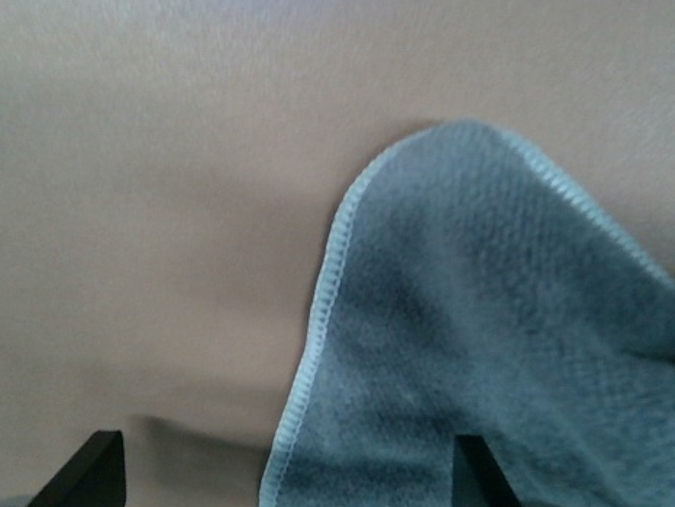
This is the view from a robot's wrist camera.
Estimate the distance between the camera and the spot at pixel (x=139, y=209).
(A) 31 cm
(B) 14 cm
B
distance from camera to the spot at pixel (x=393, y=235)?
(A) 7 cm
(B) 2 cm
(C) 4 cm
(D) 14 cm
D
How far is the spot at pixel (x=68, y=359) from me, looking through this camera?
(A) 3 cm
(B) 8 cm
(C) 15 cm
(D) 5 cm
C
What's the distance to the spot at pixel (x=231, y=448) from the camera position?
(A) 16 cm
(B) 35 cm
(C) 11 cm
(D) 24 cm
A
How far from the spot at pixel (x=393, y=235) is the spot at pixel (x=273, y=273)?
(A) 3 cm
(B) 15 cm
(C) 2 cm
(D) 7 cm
A
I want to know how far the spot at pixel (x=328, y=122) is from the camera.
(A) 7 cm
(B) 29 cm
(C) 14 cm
C
